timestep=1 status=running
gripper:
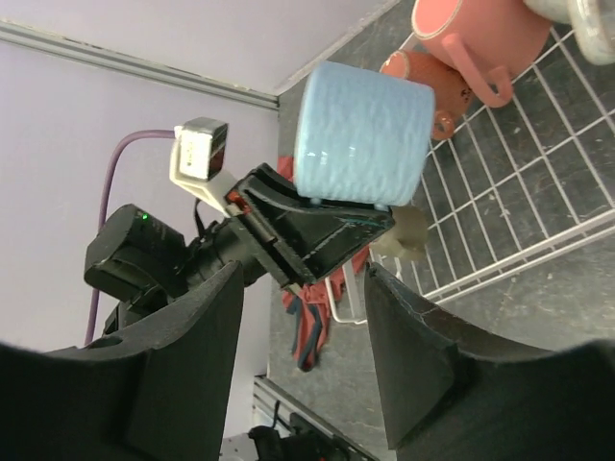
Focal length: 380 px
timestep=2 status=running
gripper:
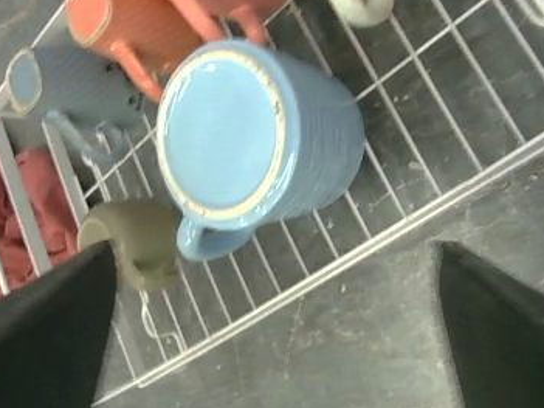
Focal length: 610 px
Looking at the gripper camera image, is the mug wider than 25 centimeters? No
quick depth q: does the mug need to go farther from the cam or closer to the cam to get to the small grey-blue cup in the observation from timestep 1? Closer
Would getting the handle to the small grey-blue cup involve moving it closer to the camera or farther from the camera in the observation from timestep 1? Closer
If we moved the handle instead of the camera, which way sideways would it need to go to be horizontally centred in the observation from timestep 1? Left
